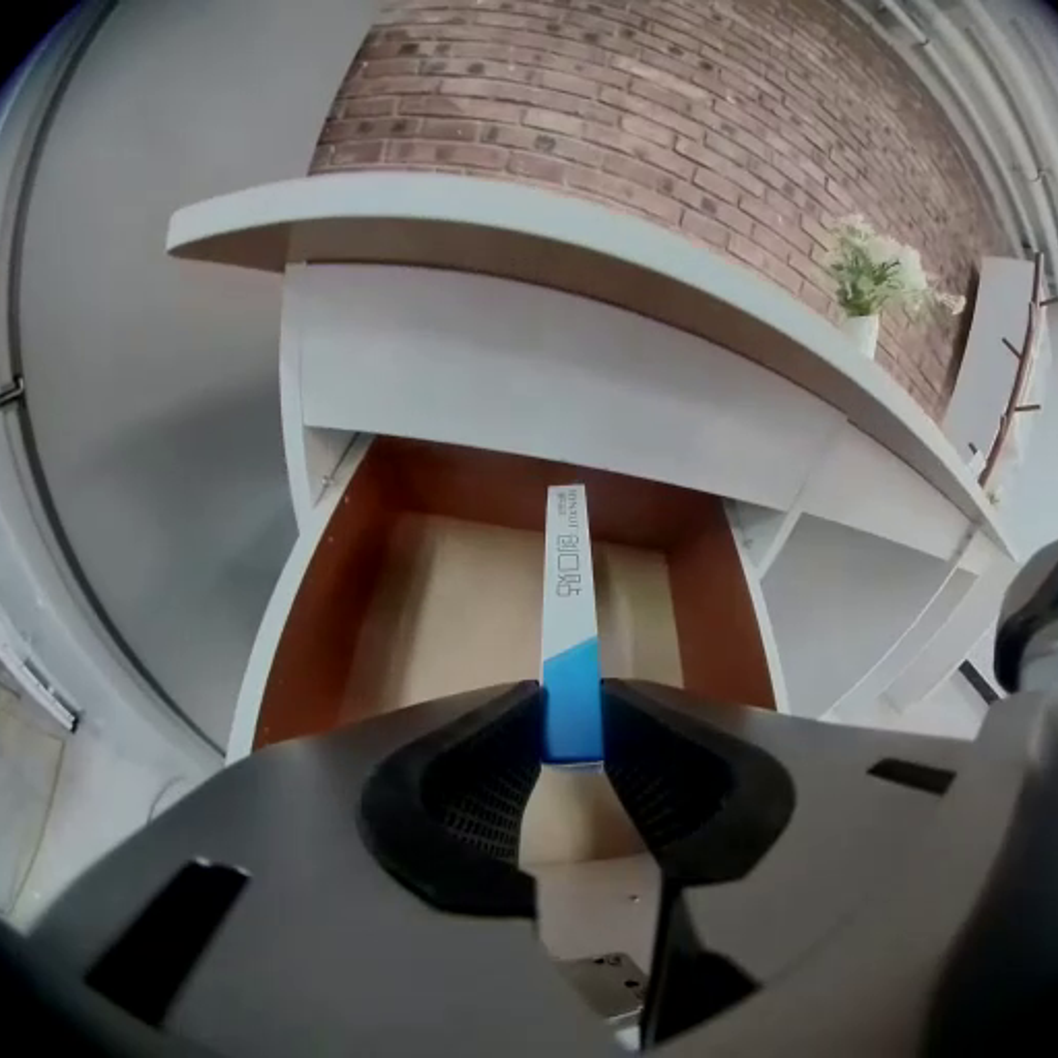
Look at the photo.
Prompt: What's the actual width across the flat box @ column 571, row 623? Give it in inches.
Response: 0.8 in

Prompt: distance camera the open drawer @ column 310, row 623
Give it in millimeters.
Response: 140 mm

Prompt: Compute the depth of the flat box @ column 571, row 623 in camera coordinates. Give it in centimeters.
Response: 11.9 cm

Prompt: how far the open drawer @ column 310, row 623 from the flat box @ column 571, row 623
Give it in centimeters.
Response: 14.8 cm

